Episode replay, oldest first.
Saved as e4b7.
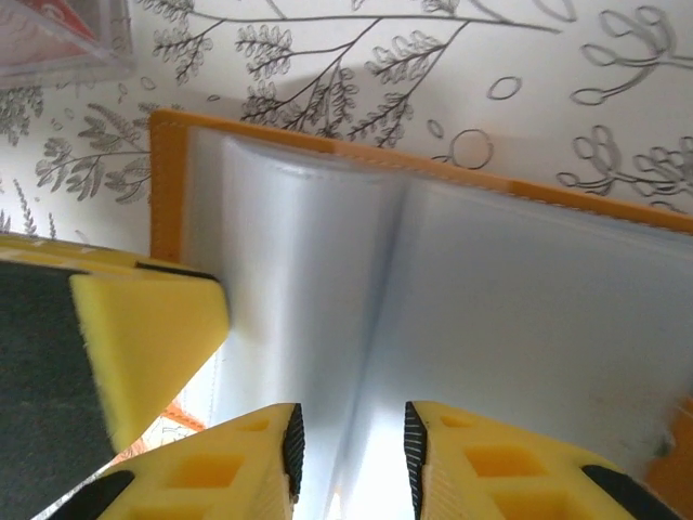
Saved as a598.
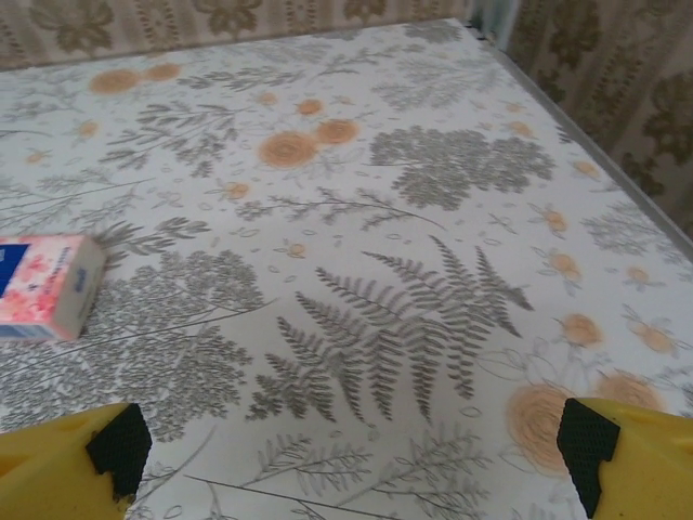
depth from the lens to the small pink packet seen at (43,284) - 0.201 m
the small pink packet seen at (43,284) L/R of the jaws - left
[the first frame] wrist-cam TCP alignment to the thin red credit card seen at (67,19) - 0.085 m to the left, 0.084 m up
